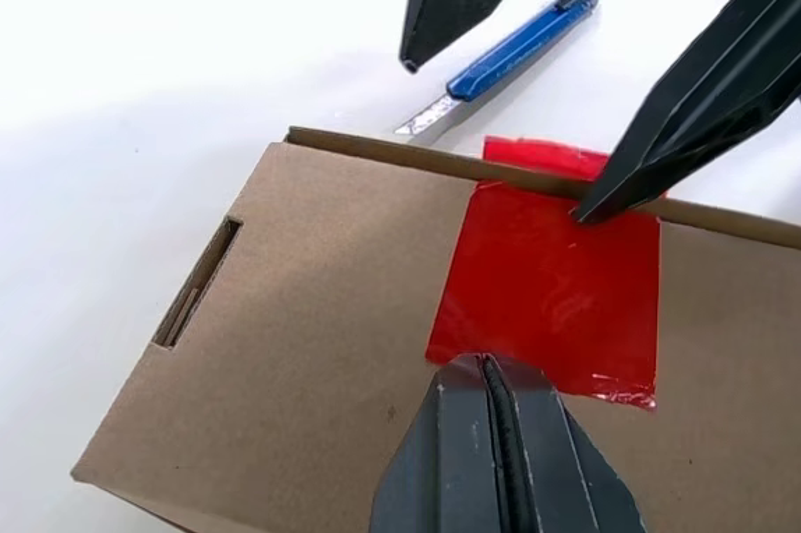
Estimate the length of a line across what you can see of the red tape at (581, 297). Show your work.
True size ≈ 4.3 cm
Opposite edges: (451, 270), (656, 314)
Size in the image = √((656 − 451)² + (314 − 270)²) = 210 px
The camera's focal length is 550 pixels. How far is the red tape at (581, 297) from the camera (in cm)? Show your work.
Depth = focal length × true size ÷ size in the image = 550 × 4.3 ÷ 210 = 11.3 cm
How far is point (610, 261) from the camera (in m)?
0.118
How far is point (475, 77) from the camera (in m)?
0.233
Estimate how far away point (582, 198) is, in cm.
12.3
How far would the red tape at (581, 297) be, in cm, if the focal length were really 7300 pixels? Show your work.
Depth = focal length × true size ÷ size in the image = 7300 × 4.3 ÷ 210 = 149.5 cm
